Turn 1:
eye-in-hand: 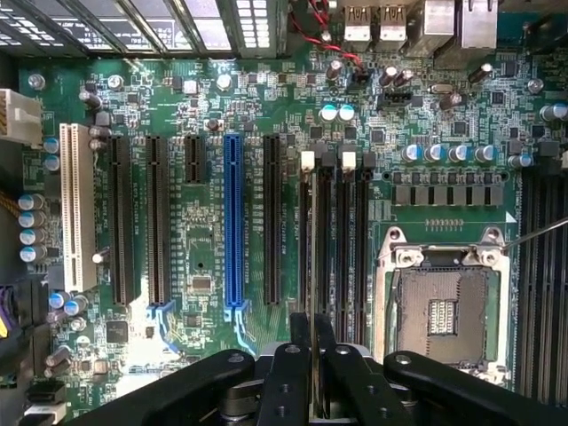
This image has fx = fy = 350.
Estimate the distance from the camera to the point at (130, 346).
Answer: From the viewpoint of this photo, the point at (130, 346) is 0.195 m away.
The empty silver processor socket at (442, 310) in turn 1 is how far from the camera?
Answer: The depth at the empty silver processor socket at (442, 310) in turn 1 is 0.195 m.
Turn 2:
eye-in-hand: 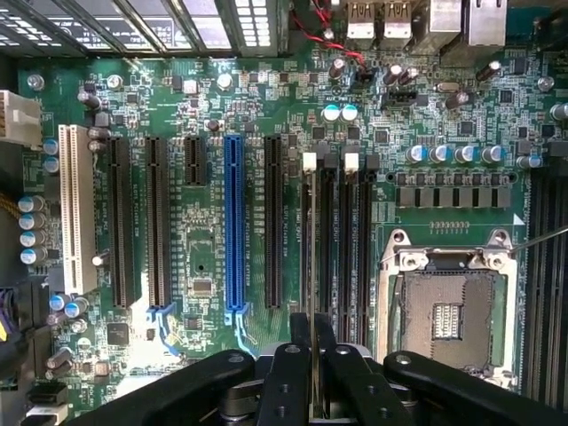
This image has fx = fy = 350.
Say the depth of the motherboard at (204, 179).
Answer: From the viewpoint of this photo, the motherboard at (204, 179) is 0.183 m away.
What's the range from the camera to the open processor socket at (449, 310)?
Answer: The image puts the open processor socket at (449, 310) at a depth of 0.191 m.
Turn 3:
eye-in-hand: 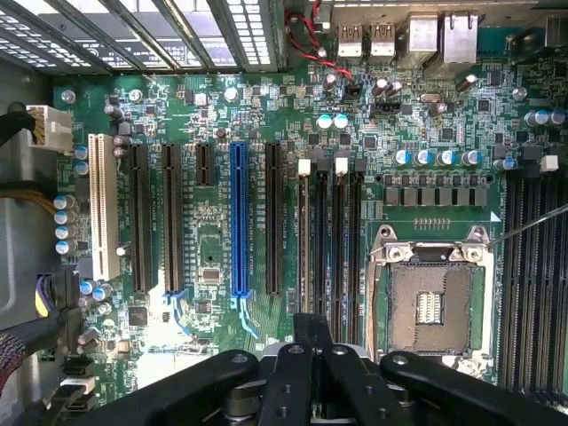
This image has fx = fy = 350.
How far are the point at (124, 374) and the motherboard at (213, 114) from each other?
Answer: The 3D distance between the point at (124, 374) and the motherboard at (213, 114) comes to 0.175 m.
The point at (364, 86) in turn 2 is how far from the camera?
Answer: From the look of it, the point at (364, 86) in turn 2 is 0.179 m from the camera.
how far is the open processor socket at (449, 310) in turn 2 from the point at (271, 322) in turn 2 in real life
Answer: The 3D distance between the point at (271, 322) in turn 2 and the open processor socket at (449, 310) in turn 2 comes to 0.099 m.
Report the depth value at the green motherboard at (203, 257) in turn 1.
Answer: Measured from the camera, the green motherboard at (203, 257) in turn 1 is 0.193 m away.
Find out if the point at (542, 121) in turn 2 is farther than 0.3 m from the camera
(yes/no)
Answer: no
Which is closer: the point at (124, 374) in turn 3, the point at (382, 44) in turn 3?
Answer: Weighing the point at (124, 374) in turn 3 against the point at (382, 44) in turn 3 for camera distance, the nearer is the point at (382, 44) in turn 3.
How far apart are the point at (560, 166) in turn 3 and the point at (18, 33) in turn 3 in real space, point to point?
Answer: The distance from the point at (560, 166) in turn 3 to the point at (18, 33) in turn 3 is 0.287 m.
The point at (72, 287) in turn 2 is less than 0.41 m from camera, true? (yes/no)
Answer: yes
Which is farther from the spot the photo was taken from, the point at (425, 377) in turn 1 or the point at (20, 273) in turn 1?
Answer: From the camera's viewpoint, the farther of the point at (425, 377) in turn 1 and the point at (20, 273) in turn 1 is the point at (20, 273) in turn 1.
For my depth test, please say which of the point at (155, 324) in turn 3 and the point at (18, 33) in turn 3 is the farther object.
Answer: Ranking the point at (155, 324) in turn 3 and the point at (18, 33) in turn 3 by depth, the farther comes out as the point at (155, 324) in turn 3.
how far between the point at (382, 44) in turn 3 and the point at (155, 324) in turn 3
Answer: In the real scene, the point at (382, 44) in turn 3 and the point at (155, 324) in turn 3 are separated by 0.215 m, point to point.
